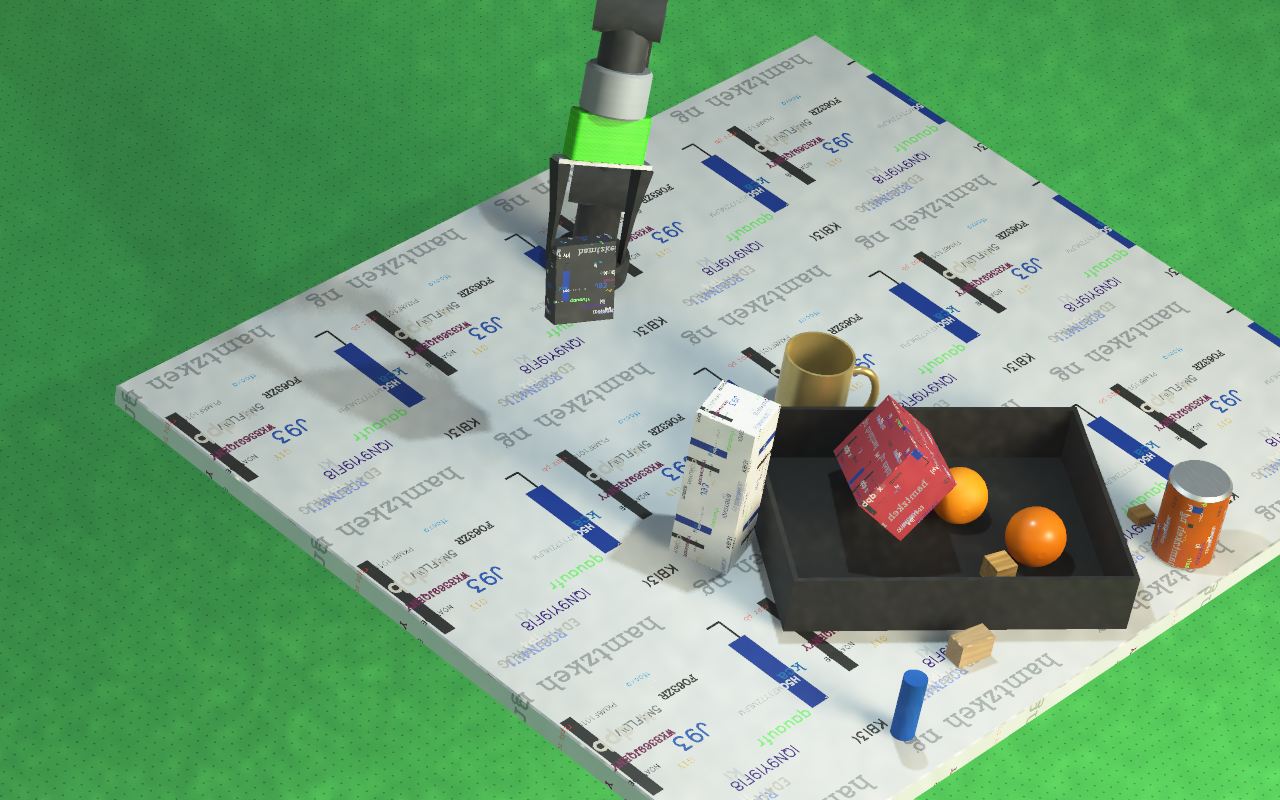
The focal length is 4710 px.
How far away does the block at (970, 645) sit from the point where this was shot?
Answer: 5.21 m.
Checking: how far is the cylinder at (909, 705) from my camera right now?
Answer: 5.08 m.
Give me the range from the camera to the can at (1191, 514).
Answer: 5.35 m.
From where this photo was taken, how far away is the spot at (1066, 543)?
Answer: 5.41 m.
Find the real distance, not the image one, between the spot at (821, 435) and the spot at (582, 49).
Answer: 1.90 m.
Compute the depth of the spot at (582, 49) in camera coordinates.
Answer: 7.23 m.
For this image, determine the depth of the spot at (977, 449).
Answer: 5.50 m.
